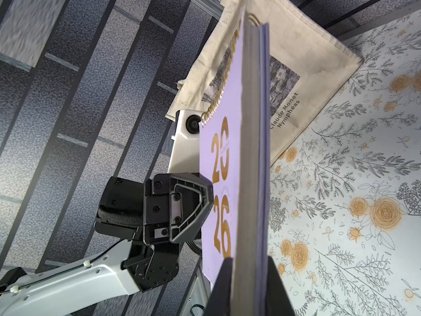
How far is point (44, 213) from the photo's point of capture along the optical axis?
0.668 metres

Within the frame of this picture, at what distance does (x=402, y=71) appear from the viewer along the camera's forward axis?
292 mm

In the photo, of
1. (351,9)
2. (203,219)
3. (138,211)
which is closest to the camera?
(203,219)

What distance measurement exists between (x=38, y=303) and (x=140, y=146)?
1.344ft

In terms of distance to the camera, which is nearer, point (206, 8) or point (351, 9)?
point (351, 9)

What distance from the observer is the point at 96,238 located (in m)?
0.707

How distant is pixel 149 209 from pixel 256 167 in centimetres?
17.7

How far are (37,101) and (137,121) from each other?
0.231 metres

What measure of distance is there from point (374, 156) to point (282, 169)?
23.4 centimetres

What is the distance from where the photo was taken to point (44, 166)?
64.5 cm

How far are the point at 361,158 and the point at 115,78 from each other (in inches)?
25.18

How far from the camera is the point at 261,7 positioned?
39.3 cm

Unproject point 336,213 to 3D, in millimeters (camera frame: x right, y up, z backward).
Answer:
(213, -87, -333)

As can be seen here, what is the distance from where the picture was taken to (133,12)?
623 mm

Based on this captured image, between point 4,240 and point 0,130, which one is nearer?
point 0,130

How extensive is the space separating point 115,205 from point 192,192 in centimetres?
12.1

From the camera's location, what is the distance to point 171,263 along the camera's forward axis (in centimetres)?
31.6

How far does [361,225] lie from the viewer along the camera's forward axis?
0.288 metres

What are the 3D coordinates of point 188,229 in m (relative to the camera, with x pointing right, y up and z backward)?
(-0.019, -0.062, -0.210)

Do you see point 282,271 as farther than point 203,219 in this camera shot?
Yes

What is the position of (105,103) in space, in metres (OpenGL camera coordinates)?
(-0.286, 0.144, -0.646)

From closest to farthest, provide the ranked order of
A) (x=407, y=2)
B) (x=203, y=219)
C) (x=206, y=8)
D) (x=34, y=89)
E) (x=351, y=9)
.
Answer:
1. (x=203, y=219)
2. (x=407, y=2)
3. (x=351, y=9)
4. (x=34, y=89)
5. (x=206, y=8)

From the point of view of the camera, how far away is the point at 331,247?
325 millimetres
